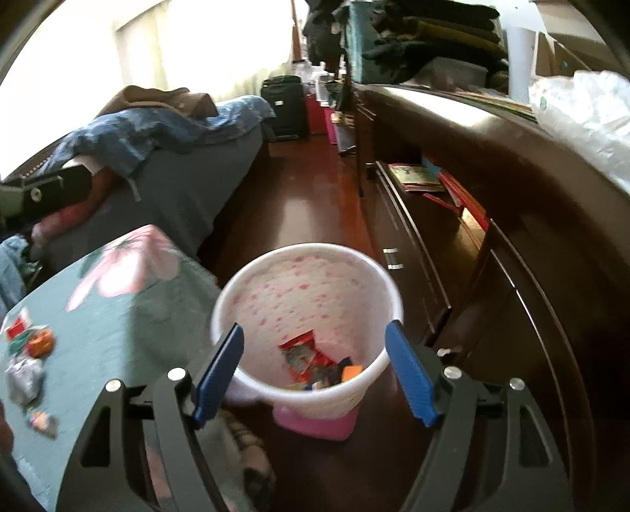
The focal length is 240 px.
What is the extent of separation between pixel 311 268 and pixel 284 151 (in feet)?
6.69

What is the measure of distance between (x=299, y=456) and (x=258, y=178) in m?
1.68

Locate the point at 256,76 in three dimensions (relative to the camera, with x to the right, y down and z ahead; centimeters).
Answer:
(-67.4, -210.8, 209.3)

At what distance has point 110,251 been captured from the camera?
0.26 metres

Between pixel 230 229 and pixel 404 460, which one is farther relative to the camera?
pixel 230 229

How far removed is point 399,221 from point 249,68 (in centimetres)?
274.6

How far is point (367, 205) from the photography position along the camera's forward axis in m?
1.07

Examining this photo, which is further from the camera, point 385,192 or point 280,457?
point 385,192

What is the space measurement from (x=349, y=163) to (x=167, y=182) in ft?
4.55

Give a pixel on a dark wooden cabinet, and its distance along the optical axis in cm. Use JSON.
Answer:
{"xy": [512, 236], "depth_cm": 15.7}

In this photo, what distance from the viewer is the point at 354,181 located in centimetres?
146.9

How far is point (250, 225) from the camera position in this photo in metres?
1.21

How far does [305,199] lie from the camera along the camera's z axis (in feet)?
4.45

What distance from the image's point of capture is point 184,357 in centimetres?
24.9

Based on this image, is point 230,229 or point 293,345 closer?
point 293,345

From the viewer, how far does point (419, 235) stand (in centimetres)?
43.5

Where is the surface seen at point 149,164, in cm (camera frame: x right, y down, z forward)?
(-47.5, -27.9, 52.9)

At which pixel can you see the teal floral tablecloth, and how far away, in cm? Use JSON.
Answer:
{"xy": [118, 315], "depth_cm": 17.1}

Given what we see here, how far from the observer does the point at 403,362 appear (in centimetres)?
8.7
